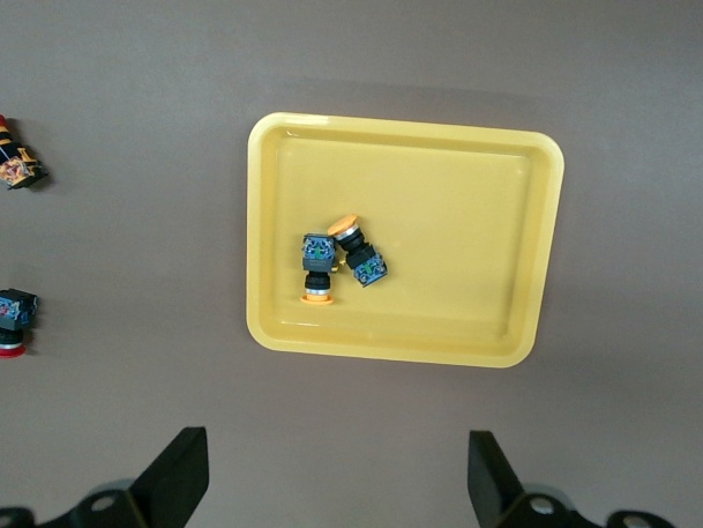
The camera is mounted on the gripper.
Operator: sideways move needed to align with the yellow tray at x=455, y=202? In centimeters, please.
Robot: right: 10.8 cm
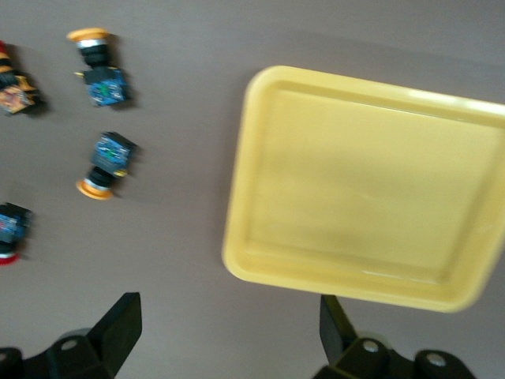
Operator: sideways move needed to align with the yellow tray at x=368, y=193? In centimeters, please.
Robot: right: 15.7 cm
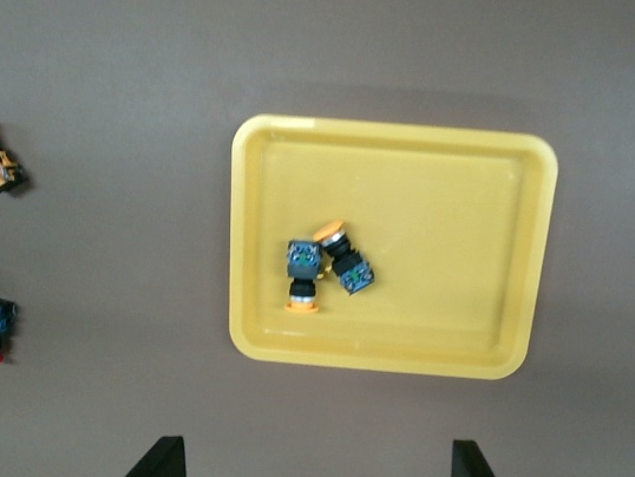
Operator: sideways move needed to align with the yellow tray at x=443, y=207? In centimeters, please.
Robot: right: 11.3 cm
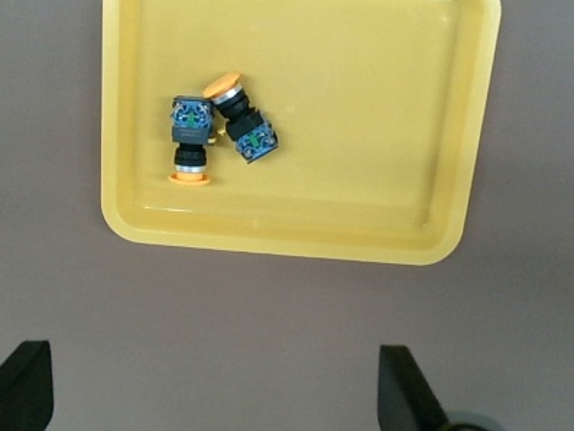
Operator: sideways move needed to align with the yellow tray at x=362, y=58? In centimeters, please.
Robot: right: 10.8 cm
